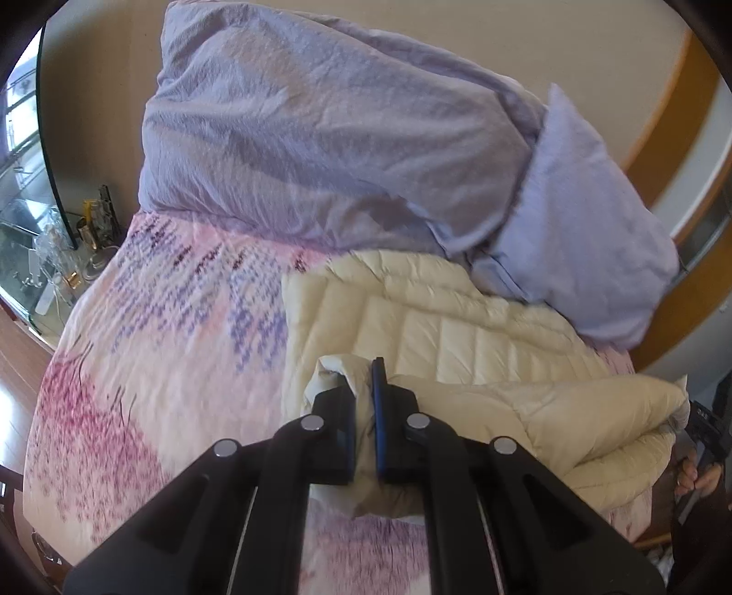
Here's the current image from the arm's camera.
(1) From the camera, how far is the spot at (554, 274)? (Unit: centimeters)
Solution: 37.1 cm.
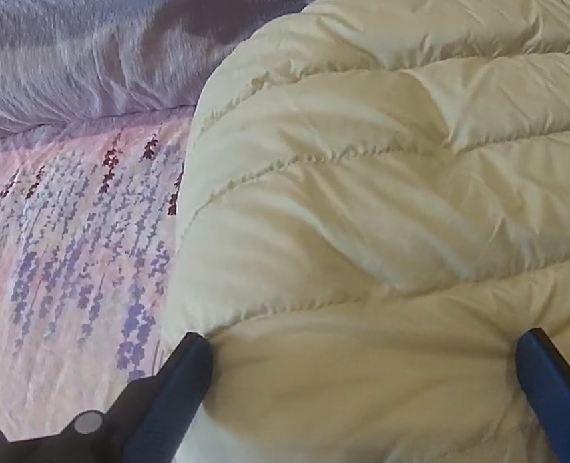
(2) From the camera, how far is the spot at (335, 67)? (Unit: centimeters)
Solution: 14.5 cm.
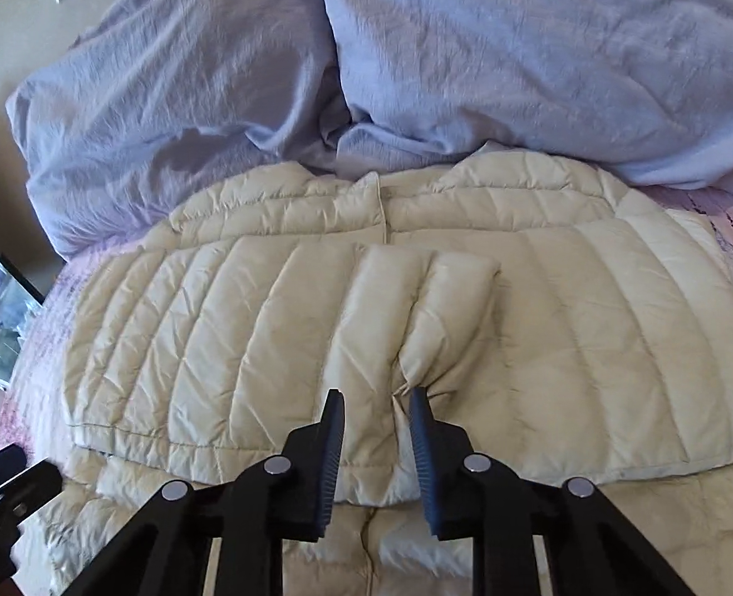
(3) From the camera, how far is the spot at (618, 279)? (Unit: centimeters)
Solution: 16.9 cm.
